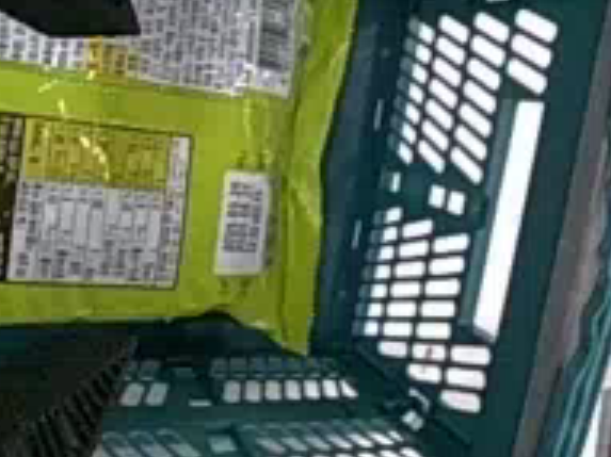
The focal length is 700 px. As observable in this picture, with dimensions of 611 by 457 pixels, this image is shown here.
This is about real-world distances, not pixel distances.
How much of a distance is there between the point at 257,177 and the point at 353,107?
0.07 meters

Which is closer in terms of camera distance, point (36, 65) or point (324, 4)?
point (36, 65)

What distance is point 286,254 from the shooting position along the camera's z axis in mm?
296

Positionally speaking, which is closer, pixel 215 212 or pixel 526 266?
pixel 526 266

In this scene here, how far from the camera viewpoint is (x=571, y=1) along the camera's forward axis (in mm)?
221

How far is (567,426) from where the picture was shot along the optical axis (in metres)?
0.21

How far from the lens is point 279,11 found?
27.6 centimetres

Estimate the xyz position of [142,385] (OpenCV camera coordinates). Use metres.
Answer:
(-0.065, 0.063, 0.293)

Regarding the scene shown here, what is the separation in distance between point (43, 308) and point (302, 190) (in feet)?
0.36

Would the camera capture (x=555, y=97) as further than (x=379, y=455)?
No

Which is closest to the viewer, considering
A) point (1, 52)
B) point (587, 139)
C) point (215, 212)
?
point (587, 139)

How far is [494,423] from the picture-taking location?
24.1 cm

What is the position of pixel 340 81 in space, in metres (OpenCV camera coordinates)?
(0.017, -0.070, 0.325)

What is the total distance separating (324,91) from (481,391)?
136 mm

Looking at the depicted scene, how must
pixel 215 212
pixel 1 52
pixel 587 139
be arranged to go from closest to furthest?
pixel 587 139
pixel 1 52
pixel 215 212

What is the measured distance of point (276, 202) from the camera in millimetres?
289

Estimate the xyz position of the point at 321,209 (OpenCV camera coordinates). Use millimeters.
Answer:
(8, -9, 330)

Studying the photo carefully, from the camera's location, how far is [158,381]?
0.30 metres

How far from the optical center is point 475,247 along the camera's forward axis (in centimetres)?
26.2

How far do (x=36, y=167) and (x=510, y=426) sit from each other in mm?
185

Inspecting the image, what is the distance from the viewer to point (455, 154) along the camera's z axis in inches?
10.92

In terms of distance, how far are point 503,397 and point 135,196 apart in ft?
0.49

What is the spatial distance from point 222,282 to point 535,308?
0.401 ft
